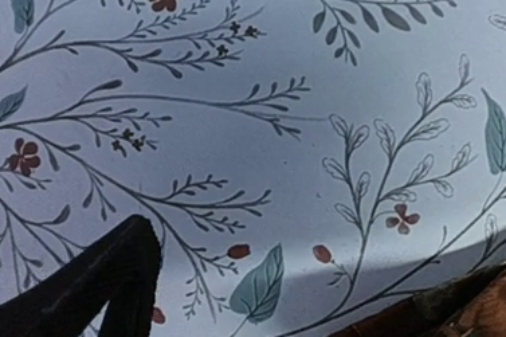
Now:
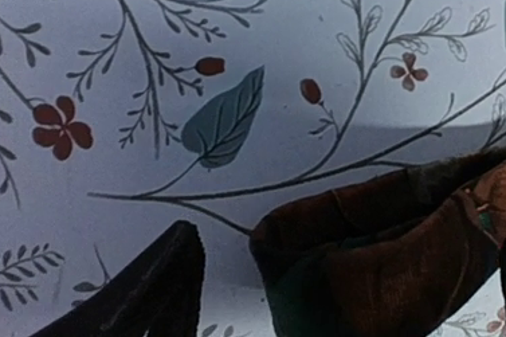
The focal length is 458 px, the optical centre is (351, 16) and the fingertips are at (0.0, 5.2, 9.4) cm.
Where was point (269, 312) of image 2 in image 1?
out of view
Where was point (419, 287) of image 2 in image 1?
out of view
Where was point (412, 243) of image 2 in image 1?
out of view
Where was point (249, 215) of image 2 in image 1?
out of view
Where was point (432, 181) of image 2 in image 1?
[435, 303]
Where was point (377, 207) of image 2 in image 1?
[391, 331]
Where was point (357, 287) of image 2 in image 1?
out of view
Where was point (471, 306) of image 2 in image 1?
out of view
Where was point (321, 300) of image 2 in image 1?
out of view
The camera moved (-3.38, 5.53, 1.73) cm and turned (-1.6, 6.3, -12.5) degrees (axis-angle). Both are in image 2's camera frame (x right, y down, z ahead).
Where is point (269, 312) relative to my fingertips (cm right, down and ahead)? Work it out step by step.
In image 1: out of view, so can't triangulate
Depth by eye ≈ 11.7 cm
Right of the camera ≈ -2.5 cm
Down from the camera ≈ 8.9 cm
From the fingertips = (right, down, depth) − fingertips = (-2.5, 8.9, 11.7) − (0.0, 5.2, 9.4) = (-2.5, 3.7, 2.3) cm
Between the fingers? no
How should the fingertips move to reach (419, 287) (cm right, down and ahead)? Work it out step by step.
In image 1: out of view, so can't triangulate
Depth by eye ≈ 9.1 cm
Right of the camera ≈ 1.5 cm
Down from the camera ≈ 6.2 cm
From the fingertips = (right, down, depth) − fingertips = (1.5, 6.2, 9.1) − (0.0, 5.2, 9.4) = (1.5, 1.0, -0.3) cm
Between the fingers? yes
